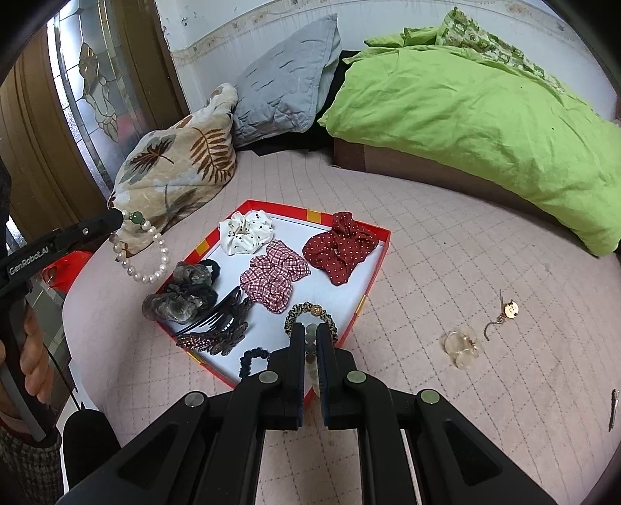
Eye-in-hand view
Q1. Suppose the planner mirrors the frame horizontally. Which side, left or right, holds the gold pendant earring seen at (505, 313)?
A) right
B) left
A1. B

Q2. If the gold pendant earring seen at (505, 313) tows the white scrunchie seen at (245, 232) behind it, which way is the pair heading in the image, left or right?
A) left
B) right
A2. B

